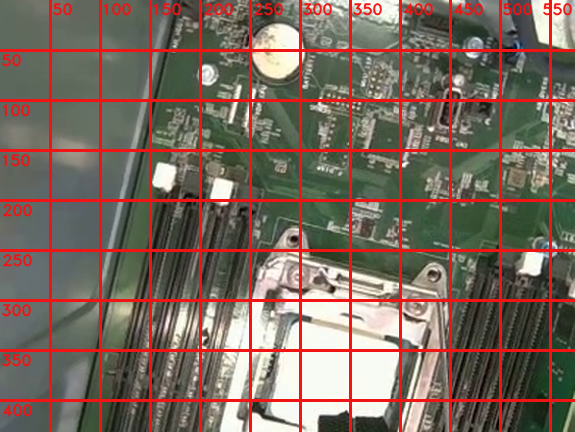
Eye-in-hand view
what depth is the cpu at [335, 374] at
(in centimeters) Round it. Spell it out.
Twenty-two centimetres
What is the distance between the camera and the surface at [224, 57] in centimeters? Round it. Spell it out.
Twenty-two centimetres
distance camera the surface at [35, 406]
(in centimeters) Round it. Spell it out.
Nineteen centimetres
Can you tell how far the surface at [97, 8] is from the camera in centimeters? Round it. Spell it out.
Fifteen centimetres
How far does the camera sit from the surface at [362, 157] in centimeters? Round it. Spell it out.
Twenty-two centimetres
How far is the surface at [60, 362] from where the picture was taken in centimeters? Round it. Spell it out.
Twenty centimetres
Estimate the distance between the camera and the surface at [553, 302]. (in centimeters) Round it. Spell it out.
Twenty-two centimetres
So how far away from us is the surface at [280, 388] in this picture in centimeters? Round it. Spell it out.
Twenty-two centimetres
